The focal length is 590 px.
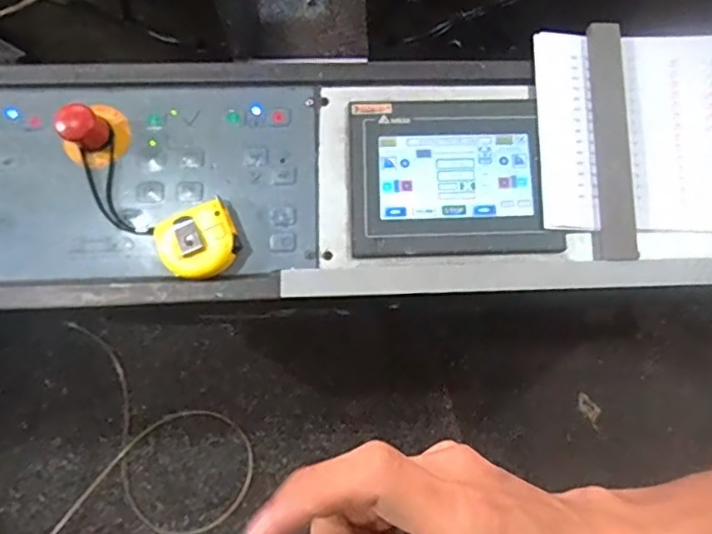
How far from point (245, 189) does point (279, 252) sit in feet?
0.24

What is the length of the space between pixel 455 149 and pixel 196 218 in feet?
0.85

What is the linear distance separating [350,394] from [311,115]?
1.00 meters

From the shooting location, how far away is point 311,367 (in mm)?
1493

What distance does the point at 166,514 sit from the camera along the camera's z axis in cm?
139.5

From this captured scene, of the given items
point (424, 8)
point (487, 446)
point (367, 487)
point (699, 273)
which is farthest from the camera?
point (487, 446)

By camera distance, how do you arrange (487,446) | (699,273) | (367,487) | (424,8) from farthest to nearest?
(487,446) > (424,8) > (699,273) > (367,487)

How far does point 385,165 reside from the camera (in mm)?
586

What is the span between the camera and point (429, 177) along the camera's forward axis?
1.912 ft

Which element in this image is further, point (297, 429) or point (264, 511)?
point (297, 429)

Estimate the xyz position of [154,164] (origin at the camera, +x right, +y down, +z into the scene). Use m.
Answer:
(-0.197, -0.103, 0.605)

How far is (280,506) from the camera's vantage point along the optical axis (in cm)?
20.4

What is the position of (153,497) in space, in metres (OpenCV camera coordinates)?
(-0.440, 0.507, 1.412)

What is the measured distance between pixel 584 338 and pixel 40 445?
1.33 m

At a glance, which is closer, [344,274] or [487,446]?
[344,274]

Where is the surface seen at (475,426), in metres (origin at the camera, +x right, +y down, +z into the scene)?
(0.295, 0.384, 1.433)

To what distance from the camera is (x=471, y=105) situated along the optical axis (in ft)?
1.93

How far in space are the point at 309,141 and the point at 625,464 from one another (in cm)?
118.6

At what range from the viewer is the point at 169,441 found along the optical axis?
1461 millimetres

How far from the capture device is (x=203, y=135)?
60.5cm

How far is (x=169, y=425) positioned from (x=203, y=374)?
13.5 cm

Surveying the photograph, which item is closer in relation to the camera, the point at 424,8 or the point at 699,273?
the point at 699,273

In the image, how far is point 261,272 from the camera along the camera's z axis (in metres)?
0.59
